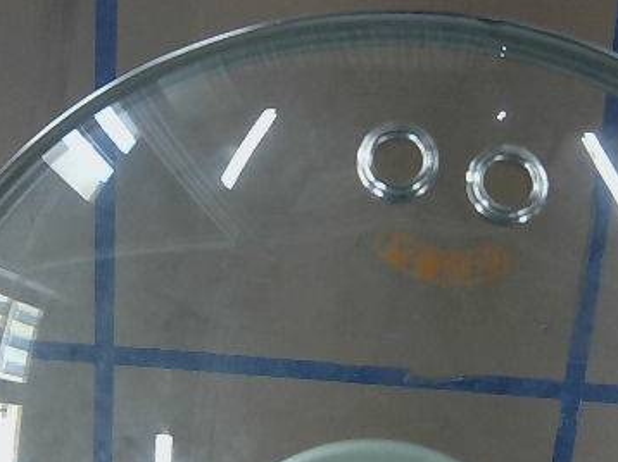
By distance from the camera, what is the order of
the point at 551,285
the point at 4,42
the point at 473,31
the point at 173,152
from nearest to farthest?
the point at 473,31
the point at 173,152
the point at 551,285
the point at 4,42

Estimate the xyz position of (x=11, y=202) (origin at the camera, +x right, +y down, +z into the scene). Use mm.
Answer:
(-74, -7, 198)

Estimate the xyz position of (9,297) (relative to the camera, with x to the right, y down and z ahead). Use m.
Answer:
(-0.080, 0.018, 0.212)

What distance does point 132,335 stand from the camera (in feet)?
1.136

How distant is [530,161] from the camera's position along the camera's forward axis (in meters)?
0.279

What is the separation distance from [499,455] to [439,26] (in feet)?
0.879

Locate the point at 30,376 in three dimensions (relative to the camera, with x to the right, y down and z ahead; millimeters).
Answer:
(-100, 53, 284)

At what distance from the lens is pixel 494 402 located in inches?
15.34

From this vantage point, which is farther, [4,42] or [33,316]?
[4,42]

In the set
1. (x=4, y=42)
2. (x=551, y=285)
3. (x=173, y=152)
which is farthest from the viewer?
(x=4, y=42)

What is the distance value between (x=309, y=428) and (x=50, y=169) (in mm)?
214

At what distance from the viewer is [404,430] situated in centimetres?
38.0

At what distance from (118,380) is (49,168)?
0.162 metres

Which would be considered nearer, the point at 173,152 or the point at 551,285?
the point at 173,152

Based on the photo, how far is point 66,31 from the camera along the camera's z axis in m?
0.375

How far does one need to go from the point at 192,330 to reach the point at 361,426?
9.2 centimetres

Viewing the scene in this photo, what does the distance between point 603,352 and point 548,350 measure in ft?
0.085

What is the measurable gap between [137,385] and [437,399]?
14.3 cm

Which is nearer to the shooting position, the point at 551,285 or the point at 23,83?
the point at 551,285

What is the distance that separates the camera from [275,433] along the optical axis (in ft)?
1.205

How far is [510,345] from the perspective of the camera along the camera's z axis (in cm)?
37.6

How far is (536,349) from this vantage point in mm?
381

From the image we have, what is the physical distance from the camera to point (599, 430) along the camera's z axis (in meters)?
0.391
